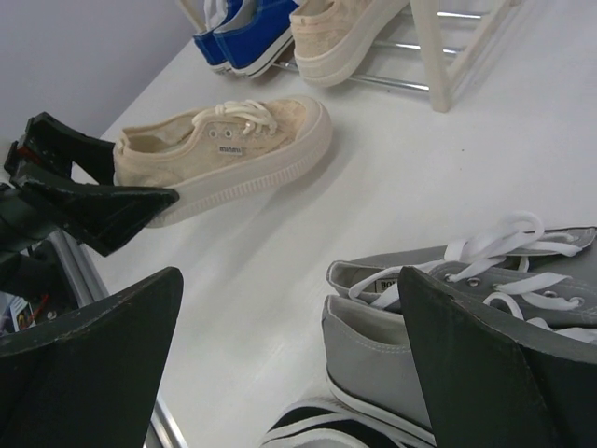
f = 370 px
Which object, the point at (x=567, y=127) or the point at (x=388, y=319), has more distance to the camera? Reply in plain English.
The point at (x=567, y=127) is further away.
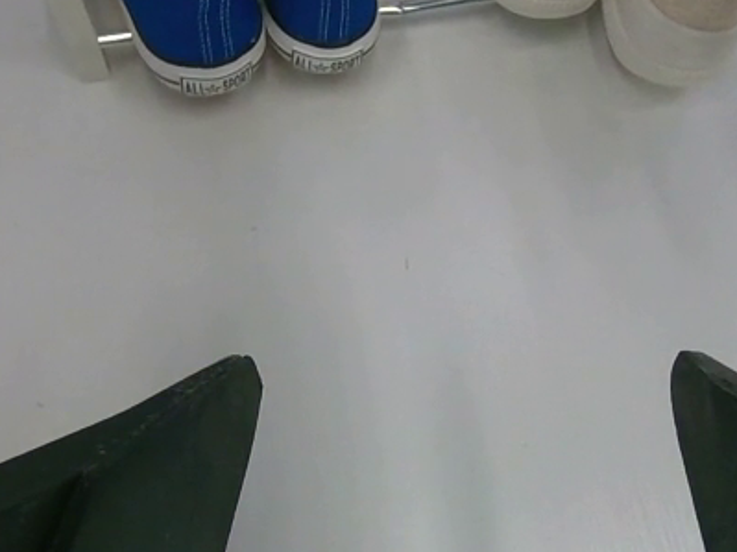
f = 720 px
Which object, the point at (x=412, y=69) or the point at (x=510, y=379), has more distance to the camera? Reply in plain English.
The point at (x=412, y=69) is further away.
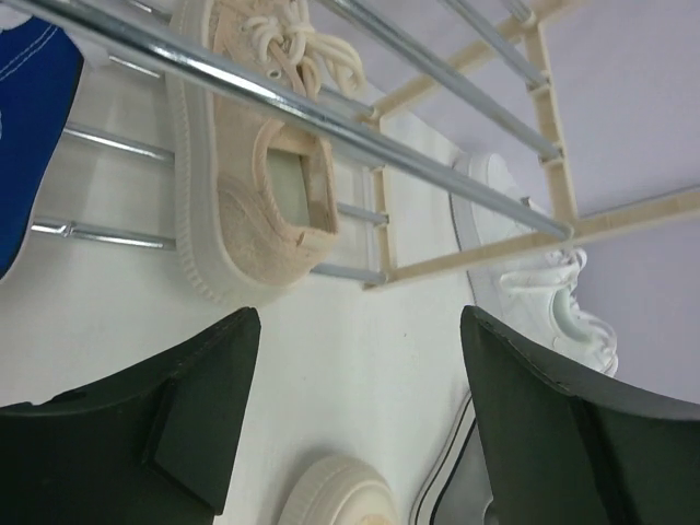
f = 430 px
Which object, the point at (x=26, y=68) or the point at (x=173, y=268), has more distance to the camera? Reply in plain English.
The point at (x=173, y=268) is further away.
